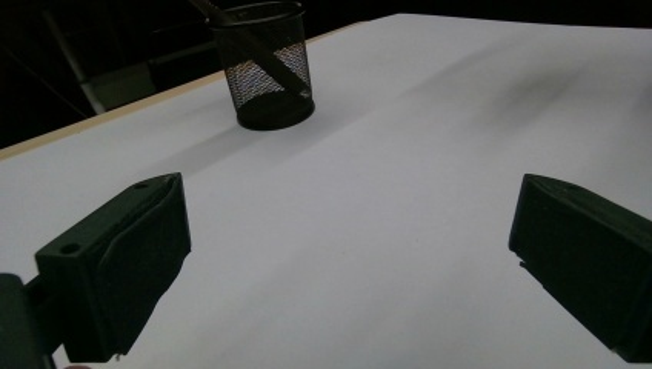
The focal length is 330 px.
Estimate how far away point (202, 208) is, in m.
0.240
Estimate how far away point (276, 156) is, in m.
0.287
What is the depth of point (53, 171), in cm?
30.4
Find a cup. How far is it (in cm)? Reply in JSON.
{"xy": [259, 37], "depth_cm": 27.9}
